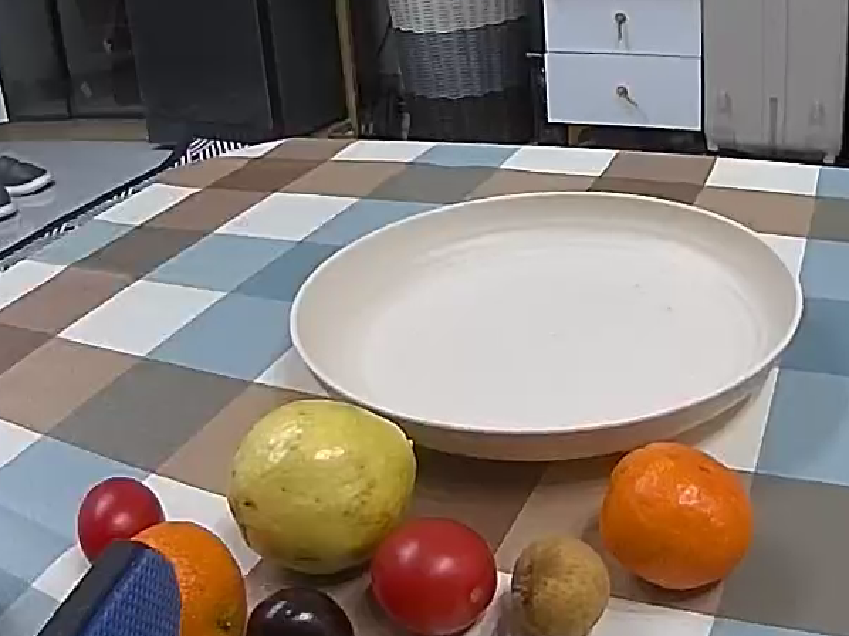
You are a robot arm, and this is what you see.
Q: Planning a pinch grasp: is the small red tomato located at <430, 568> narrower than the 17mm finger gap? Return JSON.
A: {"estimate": false}
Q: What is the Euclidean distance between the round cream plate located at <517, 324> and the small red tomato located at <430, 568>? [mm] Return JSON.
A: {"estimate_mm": 163}
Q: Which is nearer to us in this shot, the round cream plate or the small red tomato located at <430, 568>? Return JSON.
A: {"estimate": "small red tomato"}
